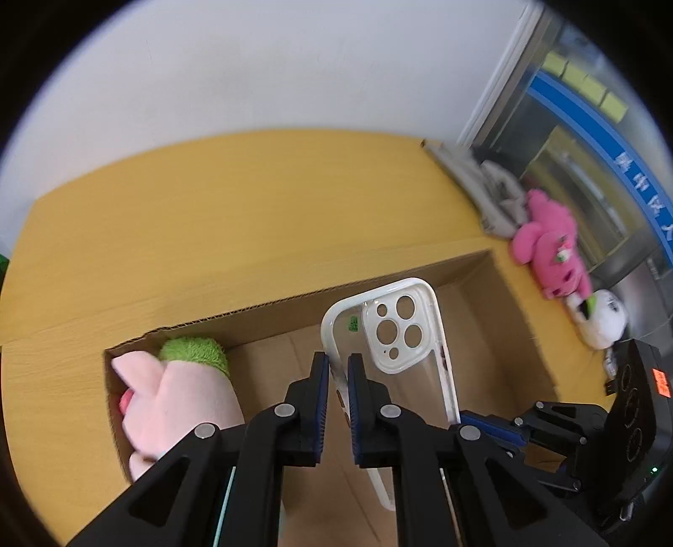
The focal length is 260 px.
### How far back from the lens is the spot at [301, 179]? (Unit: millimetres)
Approximately 416 millimetres.

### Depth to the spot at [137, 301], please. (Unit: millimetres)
I'd estimate 250 millimetres.

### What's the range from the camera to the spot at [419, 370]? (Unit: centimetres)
The depth is 14.3 centimetres.

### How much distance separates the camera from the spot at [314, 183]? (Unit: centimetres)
Looks like 41.8 centimetres.

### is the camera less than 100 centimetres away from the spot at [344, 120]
yes

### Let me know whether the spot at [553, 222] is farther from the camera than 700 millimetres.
no

